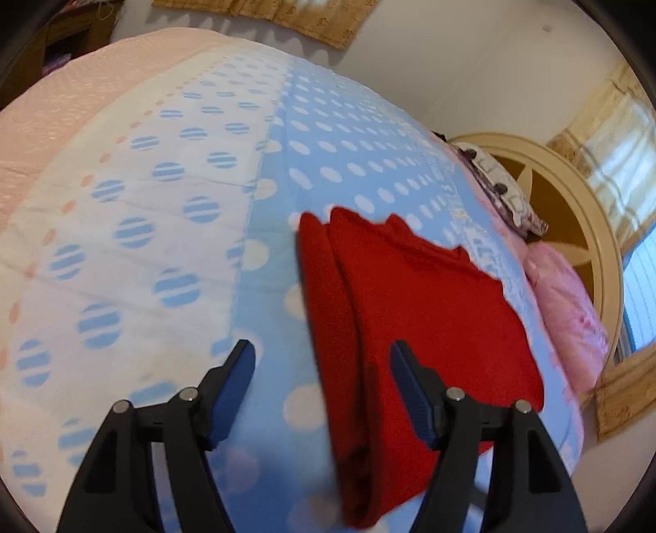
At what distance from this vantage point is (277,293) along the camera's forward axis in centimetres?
17.0

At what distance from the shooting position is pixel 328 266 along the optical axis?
175mm

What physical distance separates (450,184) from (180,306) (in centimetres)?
68.1

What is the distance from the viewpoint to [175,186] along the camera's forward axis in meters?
0.17

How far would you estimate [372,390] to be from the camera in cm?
13.9

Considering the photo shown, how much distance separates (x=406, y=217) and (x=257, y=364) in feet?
0.92

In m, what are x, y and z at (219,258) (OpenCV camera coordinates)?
(-0.070, -0.015, 0.163)

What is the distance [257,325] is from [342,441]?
0.291 ft

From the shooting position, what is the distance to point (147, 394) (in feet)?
0.33

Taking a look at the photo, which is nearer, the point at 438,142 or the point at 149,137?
the point at 149,137

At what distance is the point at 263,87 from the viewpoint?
0.35 m

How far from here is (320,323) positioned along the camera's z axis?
0.16m

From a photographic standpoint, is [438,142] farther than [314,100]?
Yes

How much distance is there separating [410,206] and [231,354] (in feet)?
1.11

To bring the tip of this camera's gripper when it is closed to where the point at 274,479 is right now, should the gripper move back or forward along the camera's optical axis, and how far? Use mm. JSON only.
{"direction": "back", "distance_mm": 26}

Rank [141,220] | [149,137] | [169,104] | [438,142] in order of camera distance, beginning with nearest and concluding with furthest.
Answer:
[141,220] < [149,137] < [169,104] < [438,142]

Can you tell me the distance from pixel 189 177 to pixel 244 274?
107 millimetres

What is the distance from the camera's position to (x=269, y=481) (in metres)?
0.10

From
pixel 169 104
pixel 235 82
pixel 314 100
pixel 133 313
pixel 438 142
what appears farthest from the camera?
pixel 438 142

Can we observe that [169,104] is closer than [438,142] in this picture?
Yes

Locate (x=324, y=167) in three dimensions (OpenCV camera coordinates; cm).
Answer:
(0.5, -14.0, 29.0)

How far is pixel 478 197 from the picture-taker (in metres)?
0.76

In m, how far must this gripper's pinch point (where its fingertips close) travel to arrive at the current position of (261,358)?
0.04

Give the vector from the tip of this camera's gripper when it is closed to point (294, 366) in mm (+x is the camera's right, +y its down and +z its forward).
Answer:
(-15, 19, 18)

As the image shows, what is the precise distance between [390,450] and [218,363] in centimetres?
12.1

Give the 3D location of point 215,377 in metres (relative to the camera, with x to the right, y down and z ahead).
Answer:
(-0.039, 0.037, 0.083)

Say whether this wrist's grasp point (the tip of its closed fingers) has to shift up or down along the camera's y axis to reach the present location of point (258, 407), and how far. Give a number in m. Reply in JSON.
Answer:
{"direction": "down", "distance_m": 0.038}
